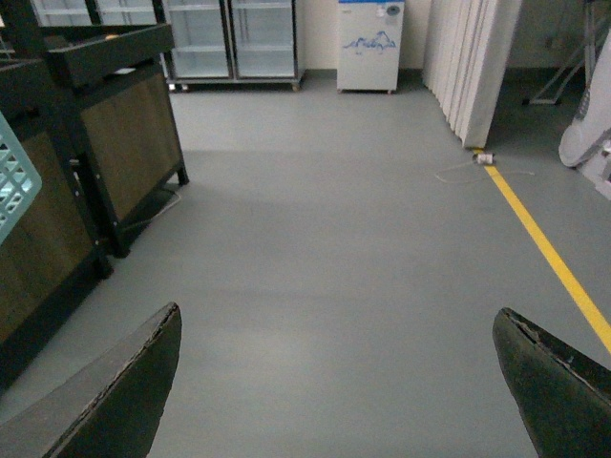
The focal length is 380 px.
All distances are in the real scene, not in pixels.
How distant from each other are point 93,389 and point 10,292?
112.5cm

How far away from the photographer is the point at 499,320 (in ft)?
0.319

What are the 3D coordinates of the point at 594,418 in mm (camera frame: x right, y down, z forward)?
(53, 34, 69)

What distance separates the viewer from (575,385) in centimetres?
7.3

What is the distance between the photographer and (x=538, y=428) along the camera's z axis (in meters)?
0.083

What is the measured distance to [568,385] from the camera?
0.245 ft

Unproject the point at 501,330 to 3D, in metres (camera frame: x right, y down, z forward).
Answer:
(0.050, 0.025, 0.097)

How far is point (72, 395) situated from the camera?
0.217ft

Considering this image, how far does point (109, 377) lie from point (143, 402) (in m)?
0.013

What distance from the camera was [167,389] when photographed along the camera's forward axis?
0.091 metres

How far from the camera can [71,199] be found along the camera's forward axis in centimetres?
113.4

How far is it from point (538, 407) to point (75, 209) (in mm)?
1315

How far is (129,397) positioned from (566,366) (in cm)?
8.7

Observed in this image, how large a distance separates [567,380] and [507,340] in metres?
0.019

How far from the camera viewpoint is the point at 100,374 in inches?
2.80

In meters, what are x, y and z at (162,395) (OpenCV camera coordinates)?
(-0.033, 0.038, 0.088)

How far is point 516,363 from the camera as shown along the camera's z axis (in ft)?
0.293
